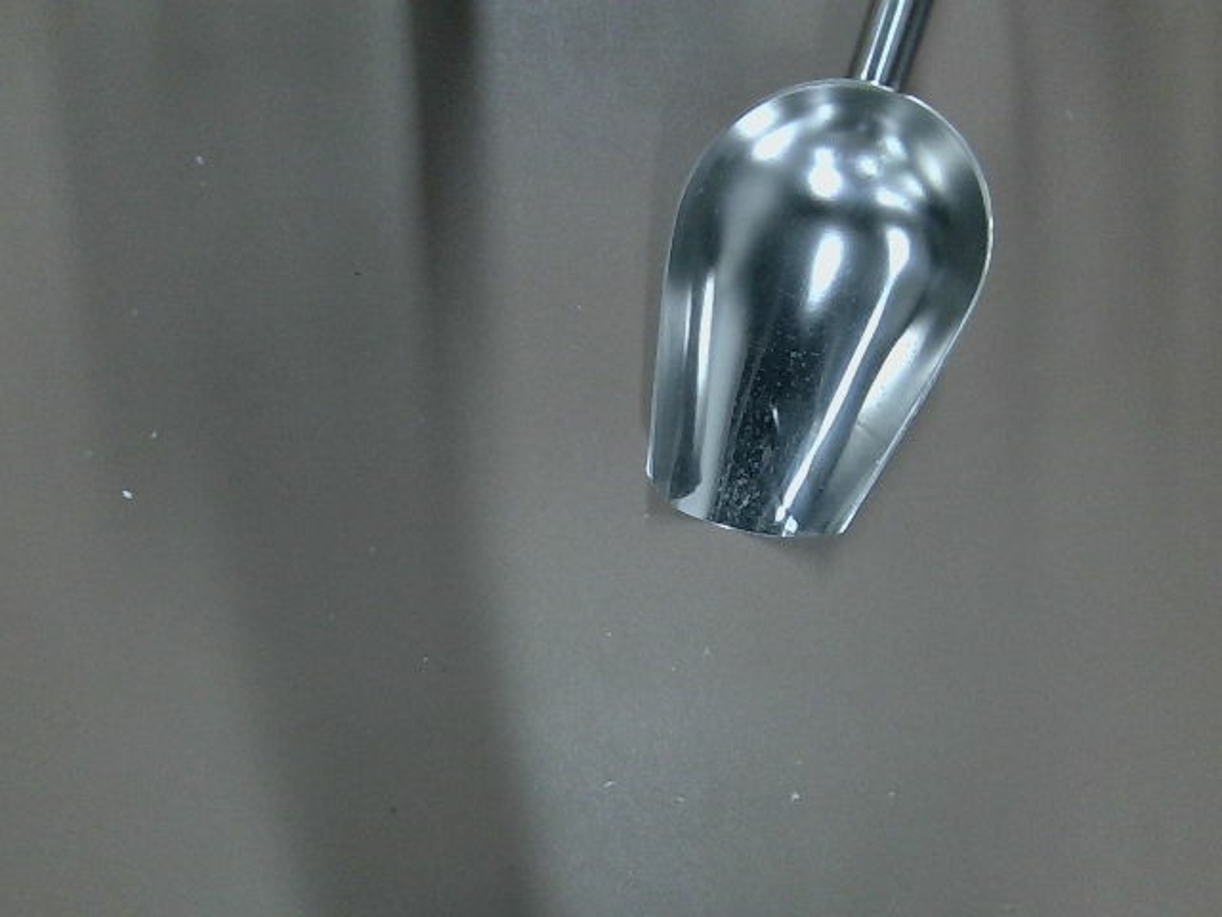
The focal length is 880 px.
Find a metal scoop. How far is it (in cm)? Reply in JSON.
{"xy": [821, 316], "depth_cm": 28.2}
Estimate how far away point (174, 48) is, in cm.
29.7
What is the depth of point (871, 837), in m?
0.327
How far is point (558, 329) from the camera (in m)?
0.308
